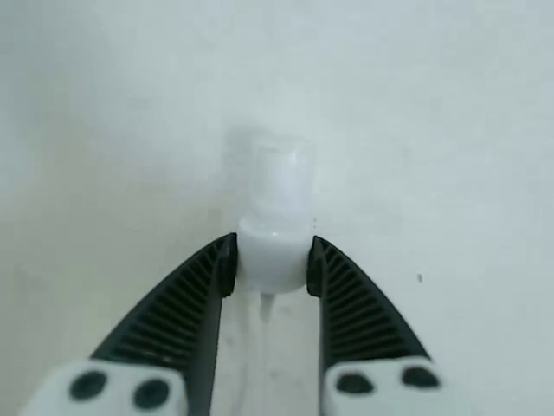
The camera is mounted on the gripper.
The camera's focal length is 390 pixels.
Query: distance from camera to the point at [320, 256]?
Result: about 12.4 cm
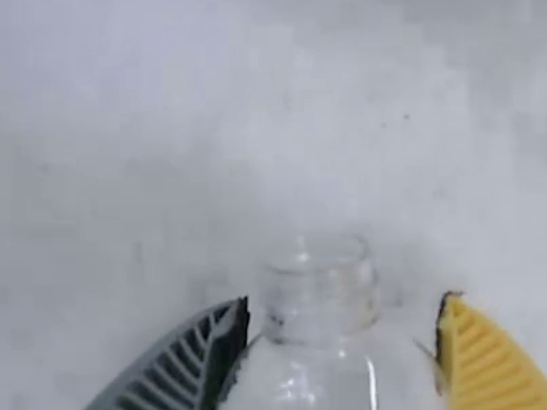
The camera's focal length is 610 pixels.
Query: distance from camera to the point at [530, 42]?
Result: about 13.0 cm
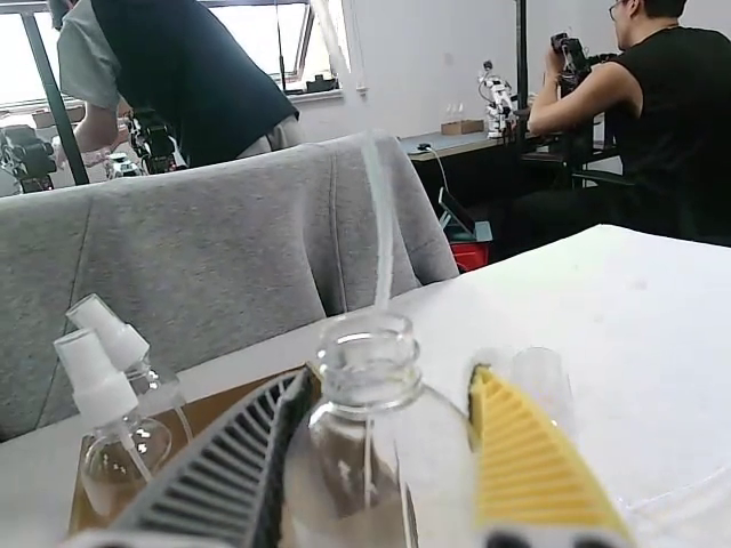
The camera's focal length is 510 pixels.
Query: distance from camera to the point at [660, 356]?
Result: about 41.5 cm
